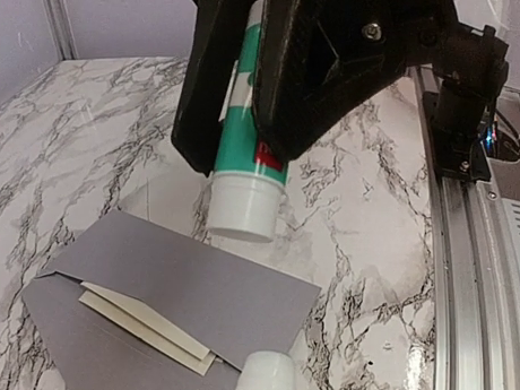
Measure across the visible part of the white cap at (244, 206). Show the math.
Actual size ≈ 1.7 cm
Endpoints: (211, 200), (277, 213)
Size in the image = sqrt((277 - 211)^2 + (213 - 200)^2) = 67 px
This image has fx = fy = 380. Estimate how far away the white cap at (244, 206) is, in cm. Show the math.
Depth = focal length * actual size / size in the image = 380 * 1.7 / 67 = 9.6 cm
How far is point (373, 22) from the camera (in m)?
0.11
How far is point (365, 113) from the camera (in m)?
0.47
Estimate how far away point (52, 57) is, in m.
0.70
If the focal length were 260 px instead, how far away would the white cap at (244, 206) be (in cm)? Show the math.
Depth = focal length * actual size / size in the image = 260 * 1.7 / 67 = 6.6 cm
